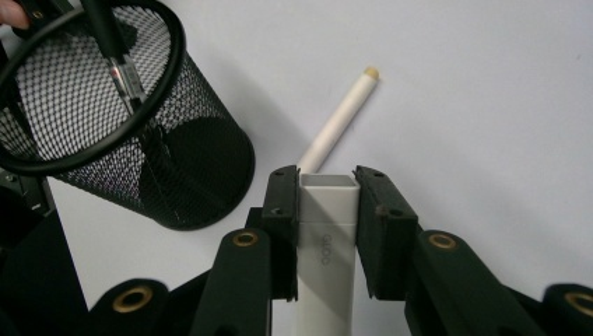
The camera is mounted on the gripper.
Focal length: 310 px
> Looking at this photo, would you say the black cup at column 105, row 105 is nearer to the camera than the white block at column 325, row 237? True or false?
false
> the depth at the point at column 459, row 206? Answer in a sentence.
I'd estimate 0.163 m.
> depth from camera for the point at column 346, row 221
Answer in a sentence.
That's 0.091 m.
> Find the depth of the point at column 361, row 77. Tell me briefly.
0.201 m or so.
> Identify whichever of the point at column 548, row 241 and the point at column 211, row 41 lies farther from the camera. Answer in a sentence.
It would be the point at column 211, row 41.
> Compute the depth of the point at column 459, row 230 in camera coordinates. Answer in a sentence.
It's 0.158 m away.
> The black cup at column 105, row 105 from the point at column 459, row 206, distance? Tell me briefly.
Close to 0.206 m.
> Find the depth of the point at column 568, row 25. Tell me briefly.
Approximately 0.197 m.
